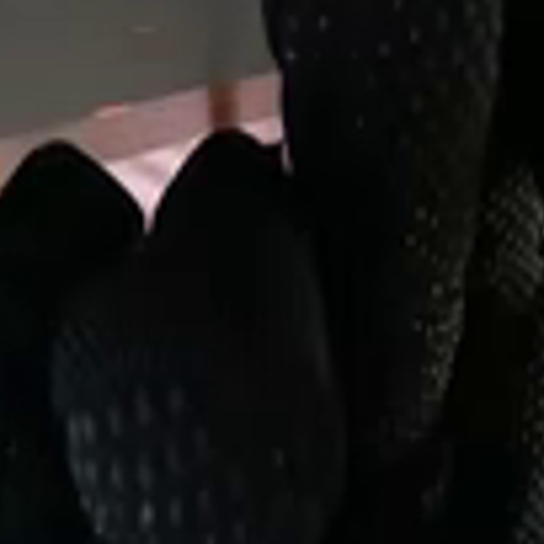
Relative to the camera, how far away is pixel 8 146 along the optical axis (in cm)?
31.4

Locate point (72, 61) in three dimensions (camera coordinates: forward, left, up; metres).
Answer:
(0.229, 0.075, 0.045)

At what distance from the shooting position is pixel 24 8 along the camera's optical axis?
17.9 centimetres

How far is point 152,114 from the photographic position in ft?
1.115

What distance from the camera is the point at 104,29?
8.20 inches

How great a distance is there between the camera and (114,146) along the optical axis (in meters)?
0.401

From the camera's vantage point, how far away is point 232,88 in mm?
330

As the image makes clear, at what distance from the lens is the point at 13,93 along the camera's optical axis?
24.3 centimetres

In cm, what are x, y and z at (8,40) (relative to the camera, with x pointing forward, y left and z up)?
(19.5, 8.5, 4.2)

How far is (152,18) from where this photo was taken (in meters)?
0.212

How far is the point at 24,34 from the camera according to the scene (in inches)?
7.72
